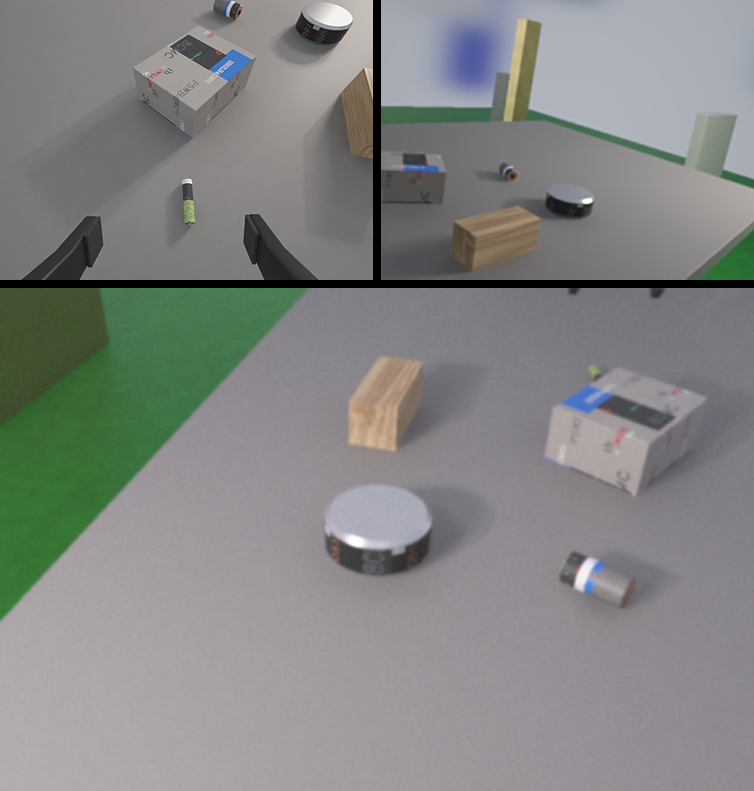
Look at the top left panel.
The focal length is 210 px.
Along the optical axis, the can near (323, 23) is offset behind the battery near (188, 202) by 13.5 cm.
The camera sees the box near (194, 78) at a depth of 23.7 cm.
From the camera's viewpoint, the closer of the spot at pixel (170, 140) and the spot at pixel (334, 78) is the spot at pixel (170, 140).
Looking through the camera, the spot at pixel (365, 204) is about 22.4 cm away.
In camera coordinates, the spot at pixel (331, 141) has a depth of 26.5 cm.
